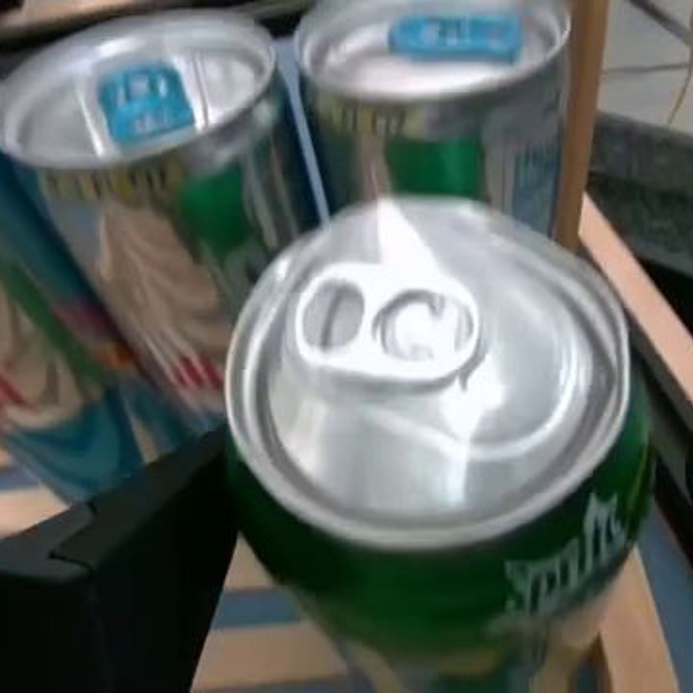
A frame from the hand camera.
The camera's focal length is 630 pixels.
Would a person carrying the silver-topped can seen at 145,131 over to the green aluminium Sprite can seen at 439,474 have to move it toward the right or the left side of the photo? Right
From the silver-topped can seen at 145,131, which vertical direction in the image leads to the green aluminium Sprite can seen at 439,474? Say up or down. Down
